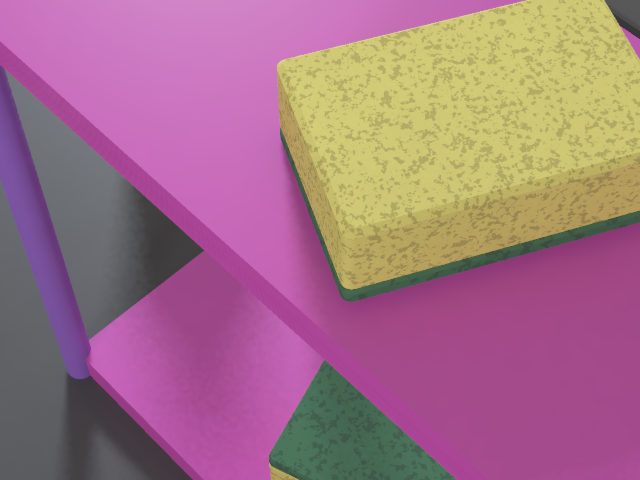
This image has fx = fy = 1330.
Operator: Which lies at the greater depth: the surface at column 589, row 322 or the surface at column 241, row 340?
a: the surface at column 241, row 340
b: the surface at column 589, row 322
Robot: a
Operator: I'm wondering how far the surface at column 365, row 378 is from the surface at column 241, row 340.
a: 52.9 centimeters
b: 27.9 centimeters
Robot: b
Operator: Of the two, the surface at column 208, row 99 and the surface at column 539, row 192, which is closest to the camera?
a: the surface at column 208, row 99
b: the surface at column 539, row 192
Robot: b
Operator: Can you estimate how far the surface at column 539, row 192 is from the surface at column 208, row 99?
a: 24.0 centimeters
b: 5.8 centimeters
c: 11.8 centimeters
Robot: c
